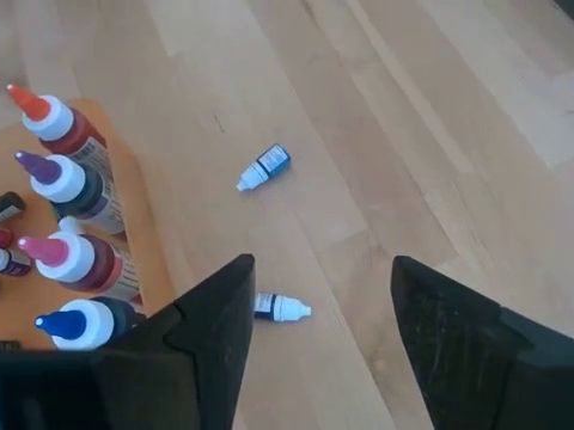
**Would the left-right distance between the small white-capped bottle @ column 280, row 308 and the small dark food coloring bottle @ column 6, row 207 start shrinking if the small white-capped bottle @ column 280, row 308 rolled toward the right of the picture?**
no

**Numbering the items starting from the image's left edge, which gets number 1, the small dark food coloring bottle @ column 6, row 207 or the small white-capped bottle @ column 280, row 308?**
the small dark food coloring bottle

